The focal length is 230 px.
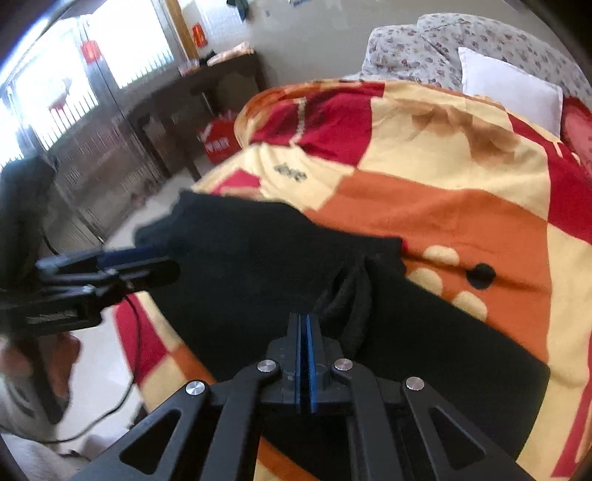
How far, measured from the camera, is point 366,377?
6.7cm

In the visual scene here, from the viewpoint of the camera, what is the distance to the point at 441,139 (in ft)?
0.68

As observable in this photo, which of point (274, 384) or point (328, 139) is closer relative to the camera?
point (274, 384)

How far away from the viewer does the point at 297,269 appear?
0.16 m

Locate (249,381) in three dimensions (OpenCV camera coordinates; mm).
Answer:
(-16, 39, 67)

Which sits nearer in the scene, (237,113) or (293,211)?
(293,211)

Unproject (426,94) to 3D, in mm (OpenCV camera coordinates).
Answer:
(233, -304, 279)

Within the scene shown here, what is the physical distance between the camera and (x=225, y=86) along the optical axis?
4.966 ft

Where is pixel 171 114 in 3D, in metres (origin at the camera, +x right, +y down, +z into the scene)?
(-0.772, -0.912, 1.023)

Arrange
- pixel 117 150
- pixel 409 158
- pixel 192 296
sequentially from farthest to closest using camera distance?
pixel 117 150
pixel 409 158
pixel 192 296

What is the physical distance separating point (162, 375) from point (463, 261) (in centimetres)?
26.6

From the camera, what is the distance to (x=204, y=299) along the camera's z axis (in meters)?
0.17

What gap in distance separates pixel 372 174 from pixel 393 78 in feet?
2.44

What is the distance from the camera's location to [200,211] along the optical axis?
9.40 inches

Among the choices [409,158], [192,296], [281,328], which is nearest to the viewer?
[281,328]

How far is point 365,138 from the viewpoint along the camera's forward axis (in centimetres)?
27.4

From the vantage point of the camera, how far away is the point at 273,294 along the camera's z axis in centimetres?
15.7

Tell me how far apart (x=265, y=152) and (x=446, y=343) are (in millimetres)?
351

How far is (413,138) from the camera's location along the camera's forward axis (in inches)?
9.12

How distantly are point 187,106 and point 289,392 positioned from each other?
2.44 metres

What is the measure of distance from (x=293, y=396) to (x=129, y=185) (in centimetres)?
232.4

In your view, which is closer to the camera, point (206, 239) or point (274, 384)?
point (274, 384)

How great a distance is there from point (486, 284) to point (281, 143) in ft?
1.14
